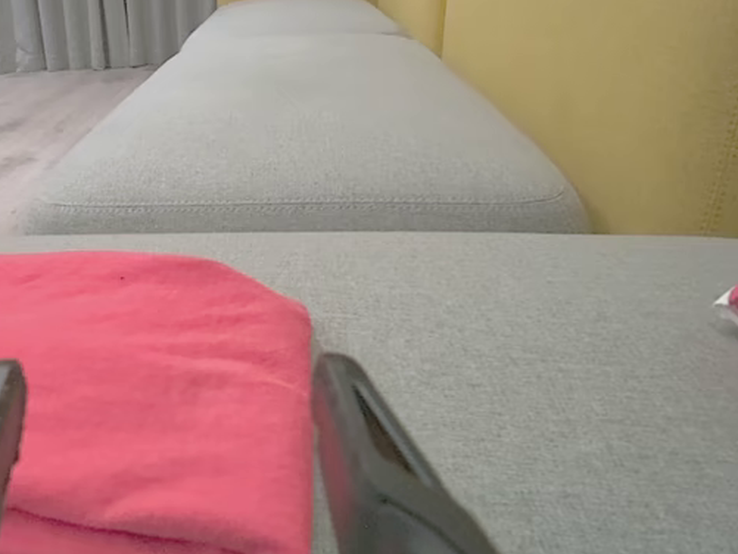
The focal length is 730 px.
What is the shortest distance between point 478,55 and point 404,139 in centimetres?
61.0

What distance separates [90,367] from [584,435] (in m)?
0.182

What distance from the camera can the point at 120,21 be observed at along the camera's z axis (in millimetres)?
3522

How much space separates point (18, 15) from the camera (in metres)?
3.444

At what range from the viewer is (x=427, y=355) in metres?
0.334

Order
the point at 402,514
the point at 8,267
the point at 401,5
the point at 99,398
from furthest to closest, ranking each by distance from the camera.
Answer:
the point at 401,5, the point at 8,267, the point at 99,398, the point at 402,514

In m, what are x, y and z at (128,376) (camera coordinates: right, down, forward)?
(-0.083, 0.035, 0.246)

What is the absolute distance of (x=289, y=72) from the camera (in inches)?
43.22

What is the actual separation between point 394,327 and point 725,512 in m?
0.144

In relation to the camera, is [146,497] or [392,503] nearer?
[392,503]

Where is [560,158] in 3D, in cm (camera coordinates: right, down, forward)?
(20.5, -13.1, 91.3)

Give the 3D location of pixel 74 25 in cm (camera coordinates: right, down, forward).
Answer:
(-145.6, -128.7, 349.7)

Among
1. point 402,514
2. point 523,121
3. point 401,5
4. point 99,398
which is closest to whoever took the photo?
point 402,514

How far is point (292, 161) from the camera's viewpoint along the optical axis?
0.727 m

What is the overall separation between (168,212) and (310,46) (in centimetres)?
80.1

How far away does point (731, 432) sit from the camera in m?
0.306

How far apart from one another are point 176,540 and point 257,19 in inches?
79.52

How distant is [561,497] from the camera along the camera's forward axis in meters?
0.262

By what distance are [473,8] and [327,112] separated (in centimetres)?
63.0

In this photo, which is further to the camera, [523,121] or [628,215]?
[523,121]

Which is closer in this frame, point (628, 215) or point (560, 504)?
point (560, 504)

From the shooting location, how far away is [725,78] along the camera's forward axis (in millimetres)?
640

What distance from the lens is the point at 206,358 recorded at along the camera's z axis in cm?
26.2
